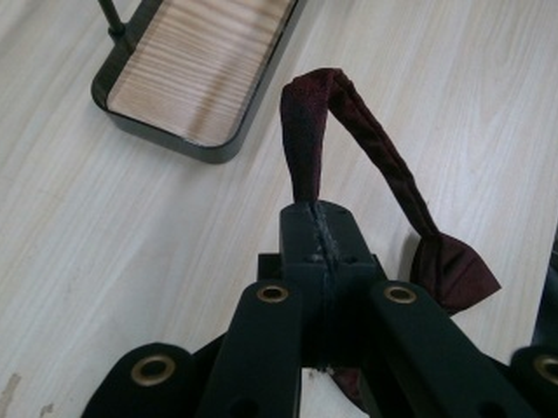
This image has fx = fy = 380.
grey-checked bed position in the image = can't see any grey-checked bed
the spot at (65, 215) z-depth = 24.4 cm
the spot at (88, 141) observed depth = 25.7 cm
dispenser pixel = not in this picture
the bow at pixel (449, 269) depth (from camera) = 23.1 cm
